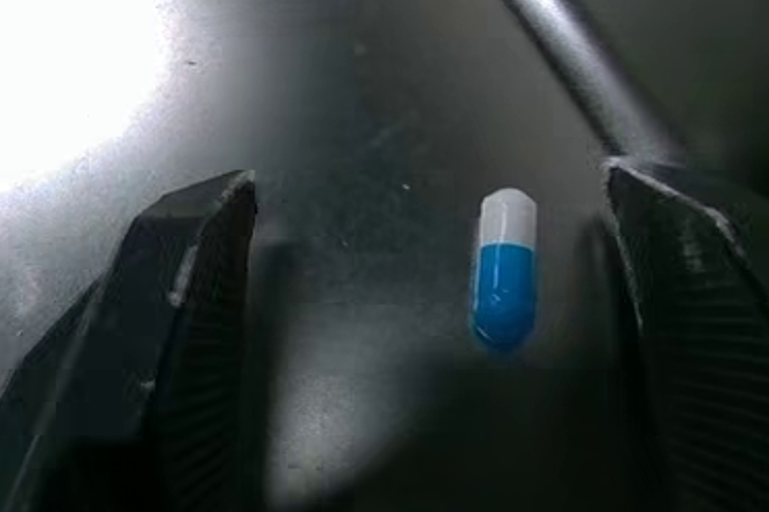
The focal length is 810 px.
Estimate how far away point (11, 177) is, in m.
0.114
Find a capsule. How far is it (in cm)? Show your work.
Position in the image: (504, 301)
Endpoints: (503, 189), (503, 351)
Size in the image = 351 − 189 = 162 px
True size ≈ 2.1 cm
Distance from the camera = focal length × true size ÷ size in the image = 810 × 2.1 ÷ 162 = 10.5 cm
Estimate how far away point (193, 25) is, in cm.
12.5
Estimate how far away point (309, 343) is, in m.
0.101
